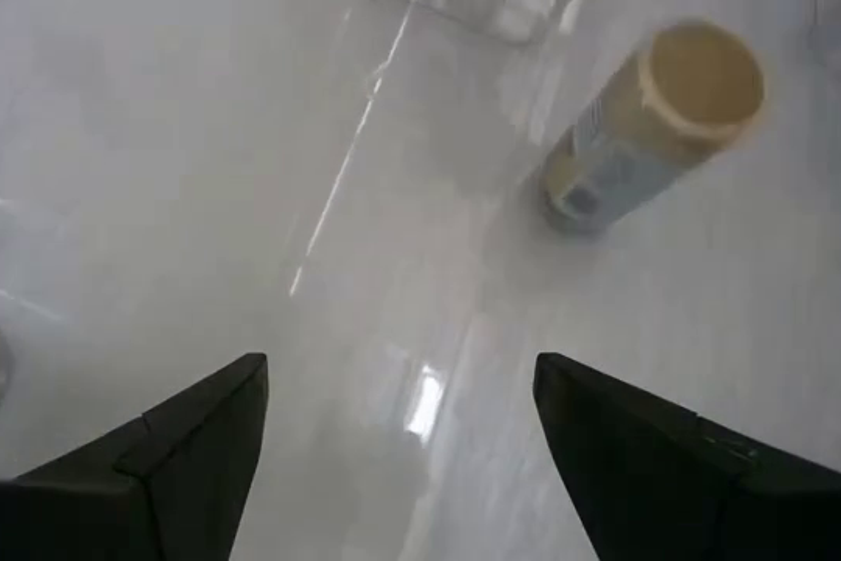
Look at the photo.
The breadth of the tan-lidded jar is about 5 centimeters.
